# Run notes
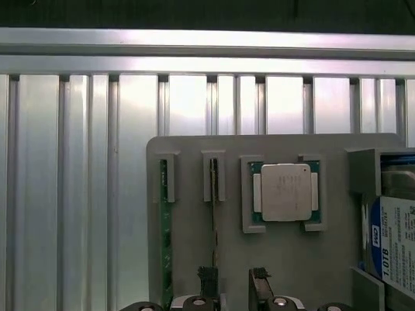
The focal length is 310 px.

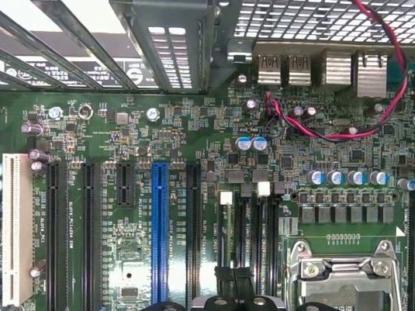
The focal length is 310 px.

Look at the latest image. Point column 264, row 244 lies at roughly 0.189 metres from the camera.
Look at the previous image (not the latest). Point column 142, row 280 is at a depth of 0.239 metres.
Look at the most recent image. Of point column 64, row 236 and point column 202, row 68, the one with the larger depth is point column 64, row 236.
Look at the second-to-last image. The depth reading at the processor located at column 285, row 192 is 0.226 metres.
